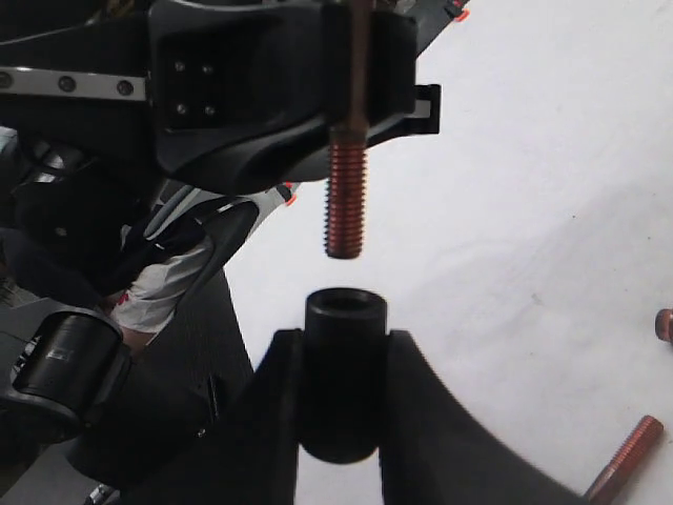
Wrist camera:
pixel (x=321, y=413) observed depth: 10.8cm.
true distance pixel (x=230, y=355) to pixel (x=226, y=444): 47.3cm.
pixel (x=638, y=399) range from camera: 23.9cm.
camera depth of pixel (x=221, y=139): 13.6cm.
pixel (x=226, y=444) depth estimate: 7.7cm.
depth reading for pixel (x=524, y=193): 38.2cm.
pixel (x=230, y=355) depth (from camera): 52.9cm.
